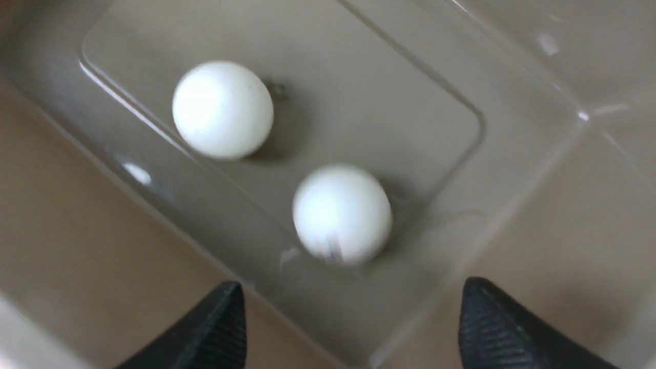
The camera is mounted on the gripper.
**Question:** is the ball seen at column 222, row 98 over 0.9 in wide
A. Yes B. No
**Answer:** A.

